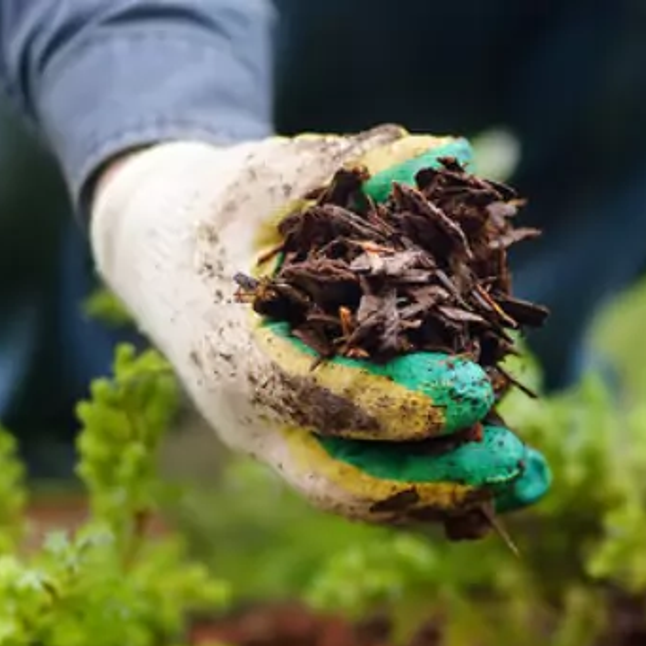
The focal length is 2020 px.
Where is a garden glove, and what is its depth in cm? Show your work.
Position in the image: (277, 374)
Opposite edges: (133, 154), (466, 510)
Span in pixels = sqrt((466 - 133)^2 + (510 - 154)^2) = 487 px
True span ≈ 15.3 cm
Depth = focal length * true span / span in pixels = 2020 * 15.3 / 487 = 63.5 cm
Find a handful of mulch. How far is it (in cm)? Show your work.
Position in the image: (404, 279)
Opposite edges: (294, 215), (525, 389)
Span in pixels = sqrt((525 - 294)^2 + (389 - 215)^2) = 289 px
True span ≈ 8.7 cm
Depth = focal length * true span / span in pixels = 2020 * 8.7 / 289 = 60.8 cm
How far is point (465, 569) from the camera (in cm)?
81.9
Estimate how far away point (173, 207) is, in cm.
65.8
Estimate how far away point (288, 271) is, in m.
0.604
